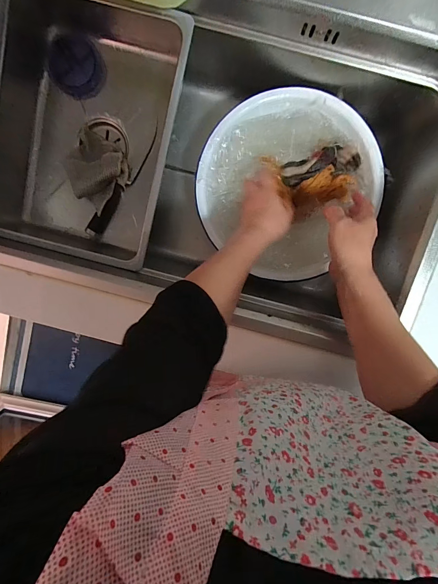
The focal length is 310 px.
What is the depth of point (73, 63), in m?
0.48
